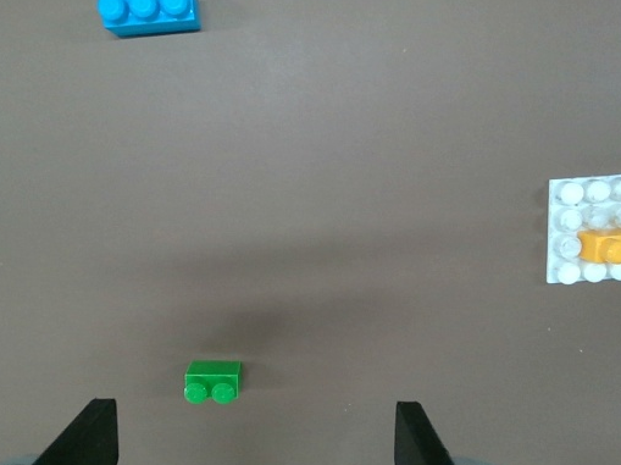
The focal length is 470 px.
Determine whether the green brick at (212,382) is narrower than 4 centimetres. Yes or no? No.
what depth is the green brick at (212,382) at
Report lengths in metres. Approximately 0.552 metres.
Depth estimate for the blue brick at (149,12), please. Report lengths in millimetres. Approximately 464 millimetres.
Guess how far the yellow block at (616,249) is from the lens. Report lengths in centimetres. Approximately 51.7 centimetres.
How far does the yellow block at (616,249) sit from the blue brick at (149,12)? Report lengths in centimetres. Approximately 55.5 centimetres.
